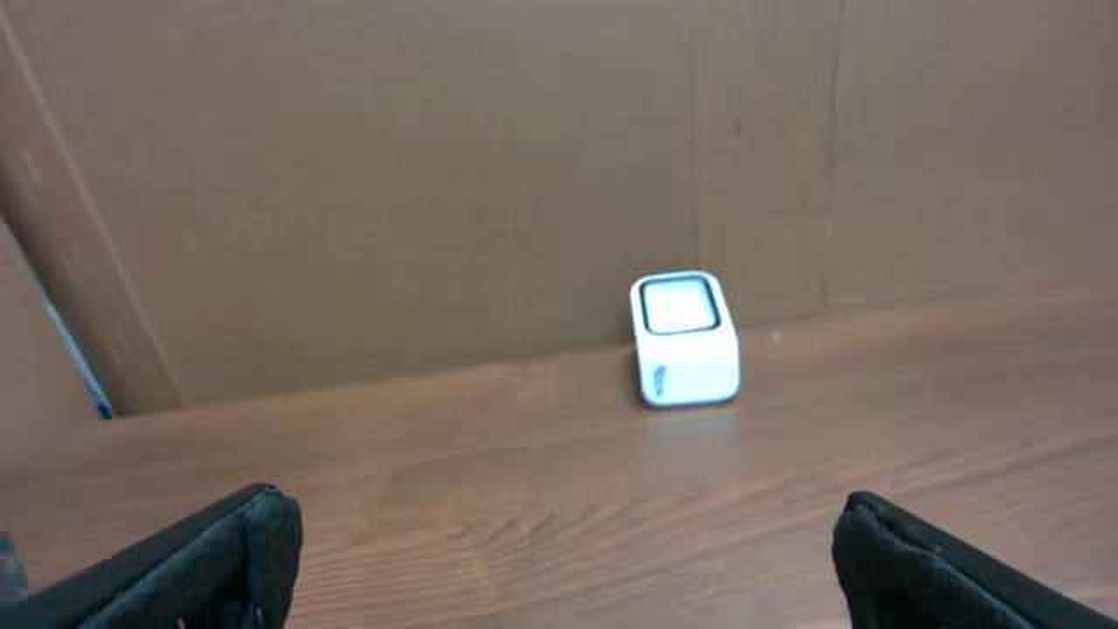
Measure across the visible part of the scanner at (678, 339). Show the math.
Physical size: about 9.1 cm
Edge pixels: (636, 344), (737, 333)
Apparent size = sqrt((737 - 636)^2 + (344 - 333)^2) = 102 px
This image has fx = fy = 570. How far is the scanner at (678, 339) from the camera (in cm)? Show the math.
Distance from the camera = focal length * physical size / apparent size = 570 * 9.1 / 102 = 50.9 cm
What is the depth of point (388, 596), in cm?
37.4
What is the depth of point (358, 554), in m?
0.41
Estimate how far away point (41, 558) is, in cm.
45.5
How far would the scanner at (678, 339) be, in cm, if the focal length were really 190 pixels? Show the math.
Distance from the camera = focal length * physical size / apparent size = 190 * 9.1 / 102 = 17.0 cm
